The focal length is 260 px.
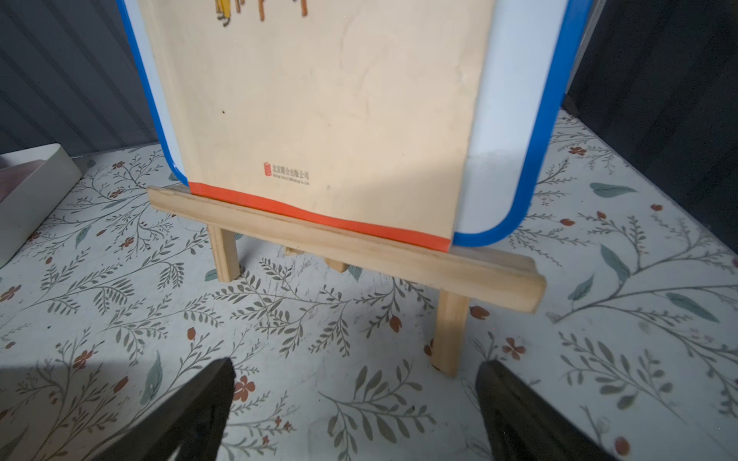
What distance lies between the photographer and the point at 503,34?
0.272ft

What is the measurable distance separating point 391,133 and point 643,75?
373 millimetres

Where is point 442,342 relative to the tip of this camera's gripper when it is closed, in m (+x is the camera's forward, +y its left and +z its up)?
(0.052, -0.047, -0.011)

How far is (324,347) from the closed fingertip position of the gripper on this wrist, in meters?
0.092

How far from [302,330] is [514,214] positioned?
154 mm

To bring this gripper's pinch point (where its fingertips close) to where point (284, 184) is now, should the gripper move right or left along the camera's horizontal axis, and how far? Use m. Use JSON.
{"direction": "left", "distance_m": 0.038}

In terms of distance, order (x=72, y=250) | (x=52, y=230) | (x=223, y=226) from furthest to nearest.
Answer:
(x=52, y=230) > (x=72, y=250) > (x=223, y=226)

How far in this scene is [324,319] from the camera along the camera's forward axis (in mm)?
192

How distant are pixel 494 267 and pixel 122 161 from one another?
0.505m

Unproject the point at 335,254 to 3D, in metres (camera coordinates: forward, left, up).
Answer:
(0.131, 0.012, -0.013)

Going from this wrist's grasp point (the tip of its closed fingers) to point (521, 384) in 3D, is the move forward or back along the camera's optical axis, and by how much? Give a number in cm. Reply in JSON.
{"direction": "back", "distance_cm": 1.7}

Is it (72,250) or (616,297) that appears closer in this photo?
(616,297)

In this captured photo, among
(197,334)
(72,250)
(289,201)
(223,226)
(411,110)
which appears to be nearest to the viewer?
(411,110)

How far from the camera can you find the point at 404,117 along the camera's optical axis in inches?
3.89

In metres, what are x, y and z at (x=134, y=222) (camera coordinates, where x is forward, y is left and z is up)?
(0.293, 0.253, 0.004)

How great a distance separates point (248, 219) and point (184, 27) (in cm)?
8.9

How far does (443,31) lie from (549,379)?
0.584 ft

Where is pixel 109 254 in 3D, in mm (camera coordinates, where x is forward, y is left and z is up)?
(266, 256, -28)

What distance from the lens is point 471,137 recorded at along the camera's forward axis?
99 mm

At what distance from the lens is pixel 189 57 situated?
0.125 metres

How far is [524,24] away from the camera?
0.080 m

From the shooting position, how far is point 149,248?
26.4 cm

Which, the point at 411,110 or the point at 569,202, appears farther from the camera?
the point at 569,202

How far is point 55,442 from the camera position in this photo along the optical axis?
0.165 m

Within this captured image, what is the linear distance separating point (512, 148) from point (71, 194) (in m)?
0.510

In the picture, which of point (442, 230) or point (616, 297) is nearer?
point (442, 230)

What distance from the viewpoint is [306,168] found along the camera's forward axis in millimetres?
124
